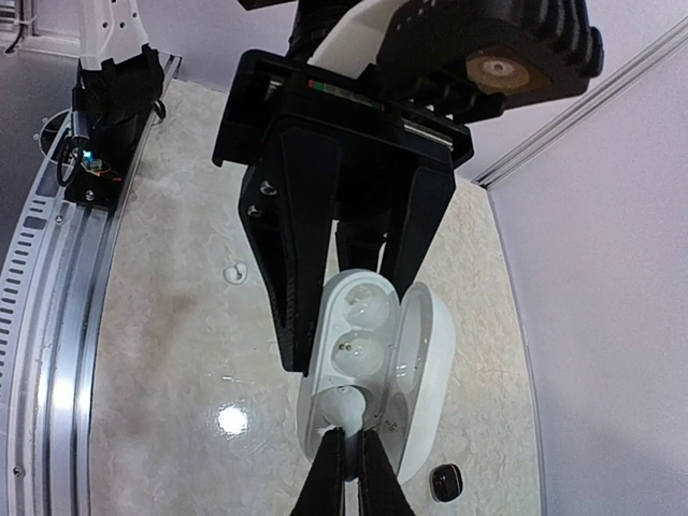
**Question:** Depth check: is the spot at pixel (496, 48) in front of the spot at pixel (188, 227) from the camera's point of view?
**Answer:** Yes

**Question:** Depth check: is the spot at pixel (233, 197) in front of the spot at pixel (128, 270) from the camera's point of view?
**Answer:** No

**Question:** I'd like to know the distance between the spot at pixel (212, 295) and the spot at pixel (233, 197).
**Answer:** Approximately 0.14 m

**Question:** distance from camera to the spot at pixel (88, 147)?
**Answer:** Approximately 0.34 m

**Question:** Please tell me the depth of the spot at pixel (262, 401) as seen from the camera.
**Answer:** Approximately 0.38 m

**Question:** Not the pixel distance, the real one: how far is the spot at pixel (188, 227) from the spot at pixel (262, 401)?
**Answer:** Approximately 0.22 m

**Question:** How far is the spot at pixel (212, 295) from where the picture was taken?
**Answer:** Approximately 0.40 m

